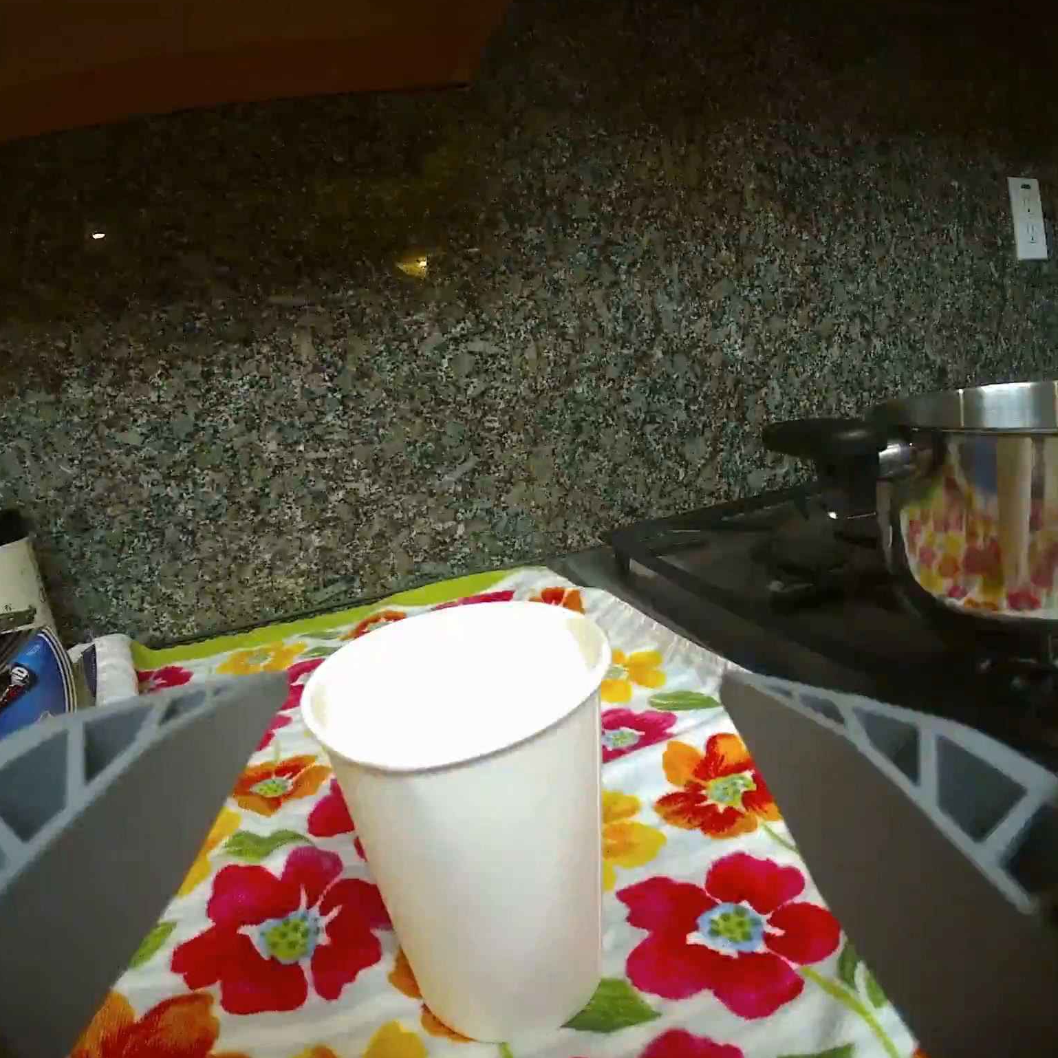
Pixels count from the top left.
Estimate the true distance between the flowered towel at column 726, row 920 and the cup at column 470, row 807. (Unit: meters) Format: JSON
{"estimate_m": 0.122}

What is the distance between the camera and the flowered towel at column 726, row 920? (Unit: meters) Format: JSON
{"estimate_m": 0.205}

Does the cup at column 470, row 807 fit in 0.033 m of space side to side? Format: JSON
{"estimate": false}

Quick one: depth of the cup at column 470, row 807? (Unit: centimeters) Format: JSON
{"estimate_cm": 14.5}

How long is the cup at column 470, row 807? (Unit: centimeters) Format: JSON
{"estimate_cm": 12.4}

